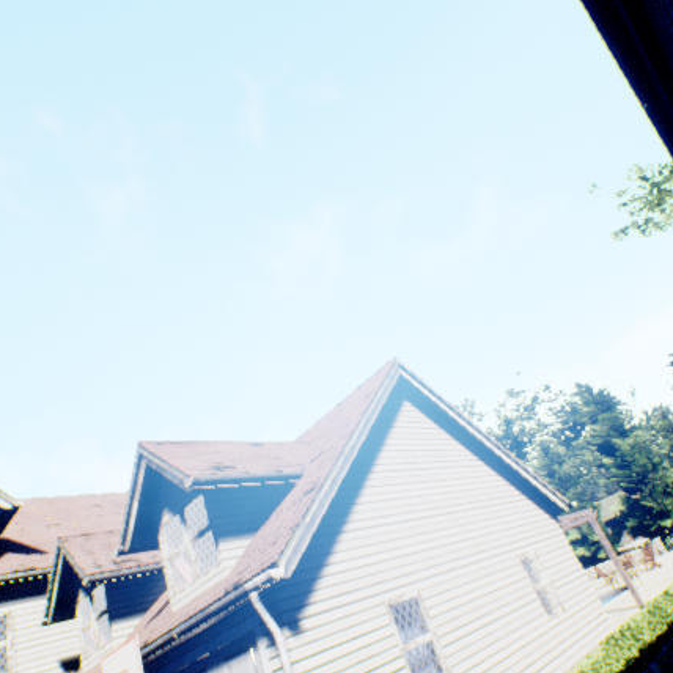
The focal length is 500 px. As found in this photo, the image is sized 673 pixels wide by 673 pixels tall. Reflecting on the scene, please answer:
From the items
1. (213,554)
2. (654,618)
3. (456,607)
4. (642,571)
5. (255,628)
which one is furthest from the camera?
(642,571)

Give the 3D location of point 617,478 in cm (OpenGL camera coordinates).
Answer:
(2155, -1099, -3680)

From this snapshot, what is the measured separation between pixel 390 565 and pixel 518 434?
51194 mm

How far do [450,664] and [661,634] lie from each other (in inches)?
182

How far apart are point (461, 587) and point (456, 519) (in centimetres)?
161

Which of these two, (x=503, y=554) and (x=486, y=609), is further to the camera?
(x=503, y=554)

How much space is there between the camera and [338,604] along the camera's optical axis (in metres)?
7.72

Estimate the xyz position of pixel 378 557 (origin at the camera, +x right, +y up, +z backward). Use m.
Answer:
(0.78, -4.07, -8.88)

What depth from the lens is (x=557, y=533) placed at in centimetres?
1367

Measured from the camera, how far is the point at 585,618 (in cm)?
1193

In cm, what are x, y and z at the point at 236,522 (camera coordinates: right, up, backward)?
(-185, -351, -924)

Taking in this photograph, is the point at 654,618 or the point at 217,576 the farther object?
the point at 654,618

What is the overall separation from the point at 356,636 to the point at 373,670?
1.81 feet

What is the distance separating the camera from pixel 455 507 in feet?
37.2

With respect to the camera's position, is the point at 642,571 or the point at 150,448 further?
the point at 642,571

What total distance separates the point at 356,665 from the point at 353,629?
0.51m

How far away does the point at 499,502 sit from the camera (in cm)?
1272

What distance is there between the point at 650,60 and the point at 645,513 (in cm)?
3802

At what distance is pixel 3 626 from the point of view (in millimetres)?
14906

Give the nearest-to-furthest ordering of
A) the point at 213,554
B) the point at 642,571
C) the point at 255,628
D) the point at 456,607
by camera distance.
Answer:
the point at 255,628
the point at 456,607
the point at 213,554
the point at 642,571

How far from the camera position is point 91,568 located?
11514mm

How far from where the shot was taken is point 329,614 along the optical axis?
7.51 meters

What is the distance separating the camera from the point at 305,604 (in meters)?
7.37
